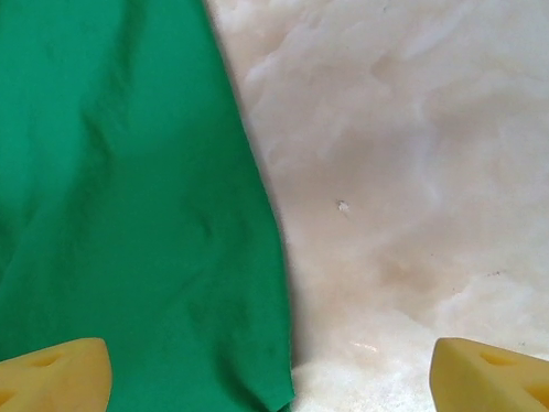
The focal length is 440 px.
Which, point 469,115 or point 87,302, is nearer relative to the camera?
point 469,115

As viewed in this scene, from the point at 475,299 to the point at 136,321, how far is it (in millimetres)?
142

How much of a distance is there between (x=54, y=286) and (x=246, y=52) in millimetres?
144

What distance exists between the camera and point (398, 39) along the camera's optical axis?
0.171 metres

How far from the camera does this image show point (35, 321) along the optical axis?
211 mm

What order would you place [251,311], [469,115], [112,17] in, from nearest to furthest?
1. [469,115]
2. [251,311]
3. [112,17]

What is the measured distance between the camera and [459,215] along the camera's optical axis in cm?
16.2

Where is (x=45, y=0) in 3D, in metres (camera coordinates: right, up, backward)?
(-0.119, 0.107, -0.218)

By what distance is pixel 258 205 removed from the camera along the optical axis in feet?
0.613

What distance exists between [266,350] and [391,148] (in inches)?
3.79

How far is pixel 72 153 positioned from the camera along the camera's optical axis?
0.688 feet

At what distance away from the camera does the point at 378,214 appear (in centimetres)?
17.2

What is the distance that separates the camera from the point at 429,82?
16.7 cm

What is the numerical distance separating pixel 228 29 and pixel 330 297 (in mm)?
127

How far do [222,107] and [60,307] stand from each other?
0.124 metres

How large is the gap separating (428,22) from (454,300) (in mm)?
107

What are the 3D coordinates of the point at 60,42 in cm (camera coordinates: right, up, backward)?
(-10.8, 8.3, -21.4)

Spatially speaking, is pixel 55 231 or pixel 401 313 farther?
pixel 55 231

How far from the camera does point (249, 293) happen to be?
183 mm

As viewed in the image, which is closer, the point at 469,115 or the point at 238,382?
the point at 469,115

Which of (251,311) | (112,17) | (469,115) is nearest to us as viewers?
(469,115)

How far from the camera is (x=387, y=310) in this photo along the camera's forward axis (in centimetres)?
16.9

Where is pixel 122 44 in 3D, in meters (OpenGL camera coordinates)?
(-0.072, 0.077, -0.203)
